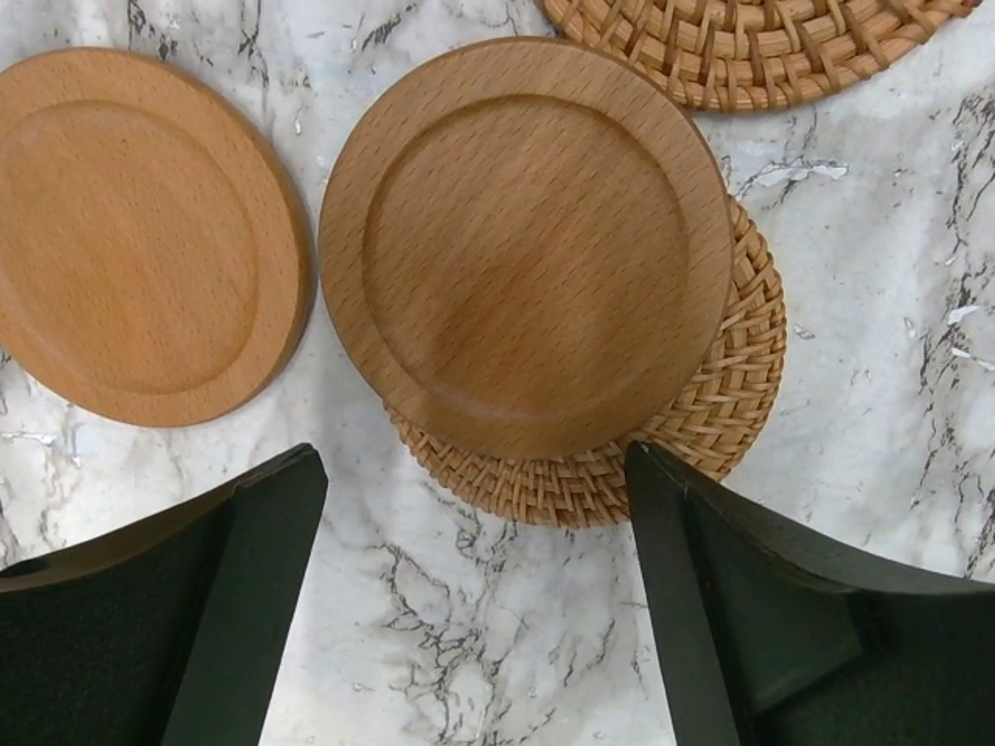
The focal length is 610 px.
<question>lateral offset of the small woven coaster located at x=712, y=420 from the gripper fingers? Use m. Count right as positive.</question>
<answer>0.058</answer>
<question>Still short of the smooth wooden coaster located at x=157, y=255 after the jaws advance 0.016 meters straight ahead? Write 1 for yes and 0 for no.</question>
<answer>1</answer>
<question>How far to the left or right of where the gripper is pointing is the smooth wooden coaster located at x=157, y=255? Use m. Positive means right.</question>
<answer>-0.076</answer>
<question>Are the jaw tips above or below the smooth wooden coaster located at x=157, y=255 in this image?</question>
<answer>below</answer>
